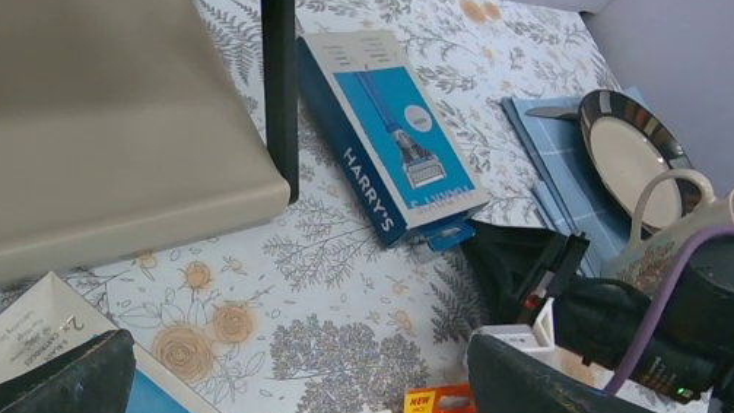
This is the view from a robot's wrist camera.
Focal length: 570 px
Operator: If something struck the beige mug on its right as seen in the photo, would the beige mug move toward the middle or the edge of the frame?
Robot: the middle
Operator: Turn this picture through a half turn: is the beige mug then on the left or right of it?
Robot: left
